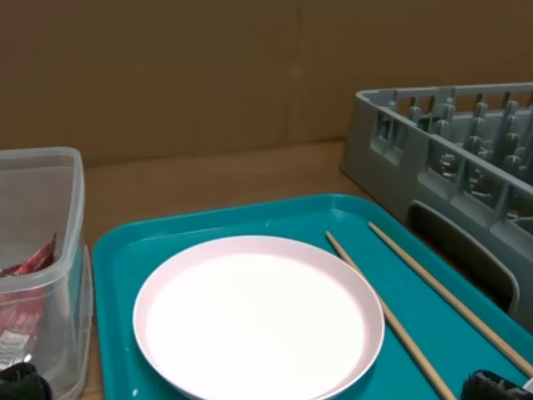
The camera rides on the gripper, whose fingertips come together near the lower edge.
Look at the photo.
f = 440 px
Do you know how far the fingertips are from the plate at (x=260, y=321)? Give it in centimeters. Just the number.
25.0
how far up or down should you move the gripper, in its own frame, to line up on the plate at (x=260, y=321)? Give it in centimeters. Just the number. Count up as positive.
-14.0
